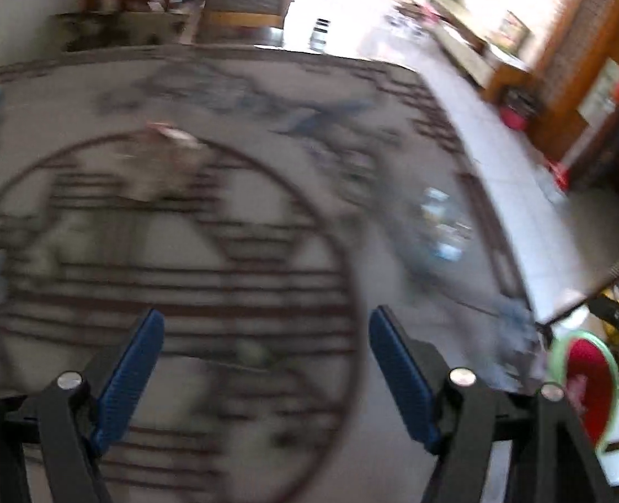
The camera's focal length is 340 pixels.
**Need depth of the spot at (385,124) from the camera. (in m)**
I'd say 0.454 m.

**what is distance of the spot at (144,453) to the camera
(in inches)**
It's roughly 8.0 in from the lens.

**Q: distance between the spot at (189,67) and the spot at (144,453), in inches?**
Straight line: 19.8 in.

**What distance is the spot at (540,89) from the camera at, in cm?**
192.1 cm or so.

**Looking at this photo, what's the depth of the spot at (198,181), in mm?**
Estimated at 337 mm.

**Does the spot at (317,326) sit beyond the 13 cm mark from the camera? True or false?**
True.

